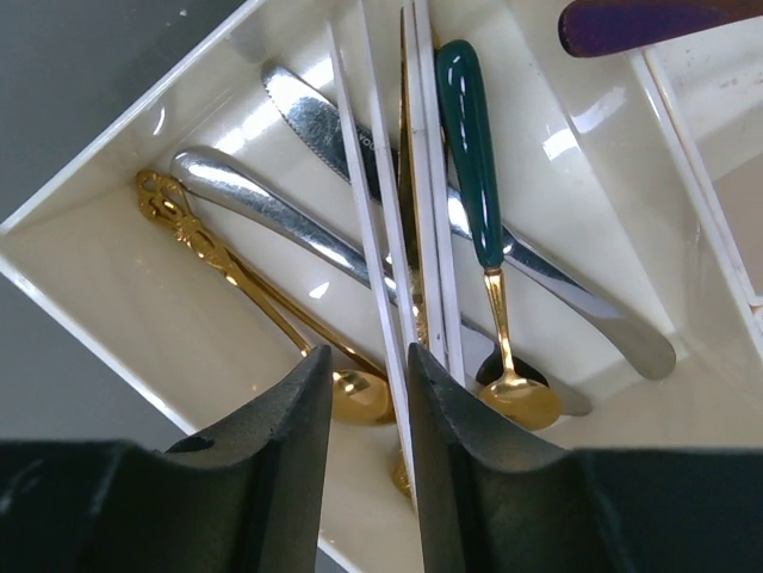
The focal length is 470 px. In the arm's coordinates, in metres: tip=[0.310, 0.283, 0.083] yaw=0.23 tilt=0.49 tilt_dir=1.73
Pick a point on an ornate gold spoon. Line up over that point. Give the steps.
Ornate gold spoon: pixel (361, 393)
Going straight down, the gripper lands at: (366, 289)
Offset right in the image ≈ -0.002 m
Offset up in the image ≈ -0.051 m
Image right, in the arm's axes = (cos(yaw), sin(yaw)) = (cos(0.23), sin(0.23)) = (0.974, 0.228)
Image up, in the arm's axes = (-sin(yaw), cos(yaw)) = (-0.228, 0.974)
Move = offset right × image right + offset up × image up = -0.002 × (0.974, 0.228) + (-0.051) × (-0.228, 0.974) = (0.010, -0.050) m
Target = tip + move = (0.310, 0.283) + (0.010, -0.050) = (0.320, 0.233) m
Length of the move = √(0.010² + (-0.050)²) = 0.051 m
Already lined up (within 0.02 m)? 0.051 ≥ 0.02, so no
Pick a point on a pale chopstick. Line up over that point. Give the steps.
Pale chopstick: pixel (396, 373)
Going straight down, the gripper lands at: (366, 289)
Offset right in the image ≈ 0.013 m
Offset up in the image ≈ -0.040 m
Image right, in the arm's axes = (cos(yaw), sin(yaw)) = (cos(0.23), sin(0.23)) = (0.974, 0.228)
Image up, in the arm's axes = (-sin(yaw), cos(yaw)) = (-0.228, 0.974)
Move = offset right × image right + offset up × image up = 0.013 × (0.974, 0.228) + (-0.040) × (-0.228, 0.974) = (0.022, -0.036) m
Target = tip + move = (0.310, 0.283) + (0.022, -0.036) = (0.332, 0.247) m
Length of the move = √(0.022² + (-0.036)²) = 0.042 m
Already lined up (within 0.02 m)? 0.042 ≥ 0.02, so no
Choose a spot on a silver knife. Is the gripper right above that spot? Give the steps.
Silver knife: pixel (311, 116)
Going straight down, the gripper lands at: (366, 289)
Offset right in the image ≈ -0.021 m
Offset up in the image ≈ 0.069 m
Image right, in the arm's axes = (cos(yaw), sin(yaw)) = (cos(0.23), sin(0.23)) = (0.974, 0.228)
Image up, in the arm's axes = (-sin(yaw), cos(yaw)) = (-0.228, 0.974)
Move = offset right × image right + offset up × image up = -0.021 × (0.974, 0.228) + 0.069 × (-0.228, 0.974) = (-0.036, 0.062) m
Target = tip + move = (0.310, 0.283) + (-0.036, 0.062) = (0.274, 0.345) m
Length of the move = √((-0.036)² + 0.062²) = 0.072 m
Lined up (within 0.02 m)? 0.072 ≥ 0.02, so no
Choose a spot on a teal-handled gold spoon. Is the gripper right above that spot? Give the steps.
Teal-handled gold spoon: pixel (520, 399)
Going straight down, the gripper lands at: (366, 289)
Offset right in the image ≈ 0.073 m
Offset up in the image ≈ -0.056 m
Image right, in the arm's axes = (cos(yaw), sin(yaw)) = (cos(0.23), sin(0.23)) = (0.974, 0.228)
Image up, in the arm's axes = (-sin(yaw), cos(yaw)) = (-0.228, 0.974)
Move = offset right × image right + offset up × image up = 0.073 × (0.974, 0.228) + (-0.056) × (-0.228, 0.974) = (0.084, -0.038) m
Target = tip + move = (0.310, 0.283) + (0.084, -0.038) = (0.394, 0.245) m
Length of the move = √(0.084² + (-0.038)²) = 0.092 m
Lined up (within 0.02 m)? 0.092 ≥ 0.02, so no
